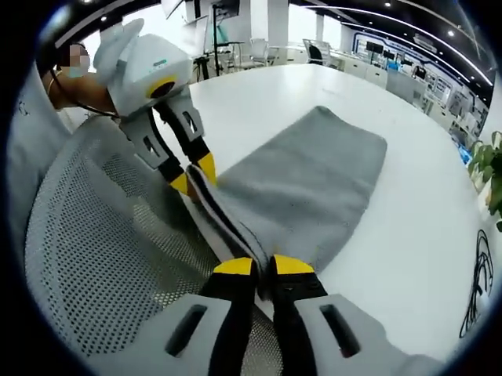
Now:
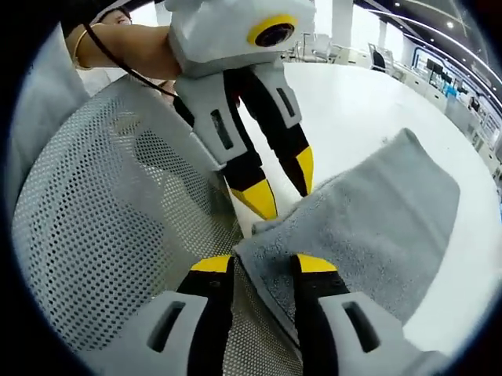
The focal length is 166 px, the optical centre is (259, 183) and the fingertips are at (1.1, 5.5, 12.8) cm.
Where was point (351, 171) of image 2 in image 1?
[260, 147]
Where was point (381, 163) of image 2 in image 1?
[290, 136]
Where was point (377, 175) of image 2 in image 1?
[286, 146]
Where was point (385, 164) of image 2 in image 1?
[294, 136]
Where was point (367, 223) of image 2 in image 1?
[277, 179]
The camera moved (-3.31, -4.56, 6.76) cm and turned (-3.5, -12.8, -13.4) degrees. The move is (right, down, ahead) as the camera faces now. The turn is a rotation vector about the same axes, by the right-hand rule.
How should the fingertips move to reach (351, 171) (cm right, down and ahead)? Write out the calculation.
Match in image 1: (260, 147)
Lens distortion: too large to triangulate
Depth ≈ 17.2 cm
Right of the camera ≈ 10.8 cm
Down from the camera ≈ -1.4 cm
Offset = (right, down, depth) − fingertips = (10.8, -1.4, 17.2) − (1.1, 5.5, 12.8) = (9.7, -6.9, 4.4) cm
Would the fingertips close on that exact spot? no
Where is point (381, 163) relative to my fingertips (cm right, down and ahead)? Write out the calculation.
Match in image 1: (290, 136)
Lens distortion: too large to triangulate
Depth ≈ 17.8 cm
Right of the camera ≈ 16.5 cm
Down from the camera ≈ -2.7 cm
Offset = (right, down, depth) − fingertips = (16.5, -2.7, 17.8) − (1.1, 5.5, 12.8) = (15.4, -8.2, 5.0) cm
Would the fingertips close on that exact spot? no
